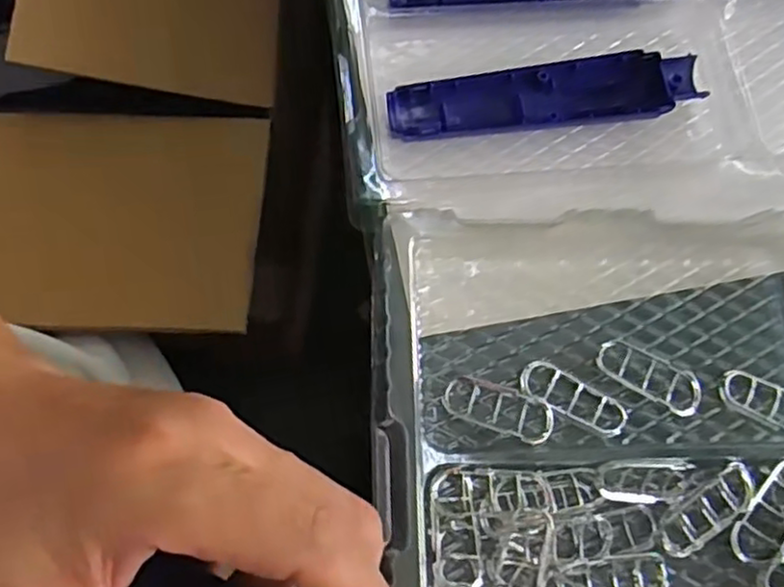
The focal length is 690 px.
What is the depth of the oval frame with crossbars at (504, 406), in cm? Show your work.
Opposite edges: (444, 388), (554, 428)
True size ≈ 5.5 cm
Size in pixels = √((554 − 444)² + (428 − 388)²) = 117 px
Distance from the camera = focal length × true size ÷ size in pixels = 690 × 5.5 ÷ 117 = 32.4 cm
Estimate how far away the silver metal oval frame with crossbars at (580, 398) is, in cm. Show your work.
Opposite edges: (523, 369), (624, 428)
True size ≈ 5.7 cm
Size in pixels = √((624 − 523)² + (428 − 369)²) = 117 px
Distance from the camera = focal length × true size ÷ size in pixels = 690 × 5.7 ÷ 117 = 33.6 cm
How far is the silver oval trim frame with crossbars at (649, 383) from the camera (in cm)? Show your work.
Opposite edges: (600, 347), (700, 402)
True size ≈ 5.6 cm
Size in pixels = √((700 − 600)² + (402 − 347)²) = 114 px
Distance from the camera = focal length × true size ÷ size in pixels = 690 × 5.6 ÷ 114 = 33.9 cm
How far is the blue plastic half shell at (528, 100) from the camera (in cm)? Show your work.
Opposite edges: (387, 108), (693, 78)
True size ≈ 16.8 cm
Size in pixels = √((693 − 387)² + (108 − 78)²) = 307 px
Distance from the camera = focal length × true size ÷ size in pixels = 690 × 16.8 ÷ 307 = 37.8 cm
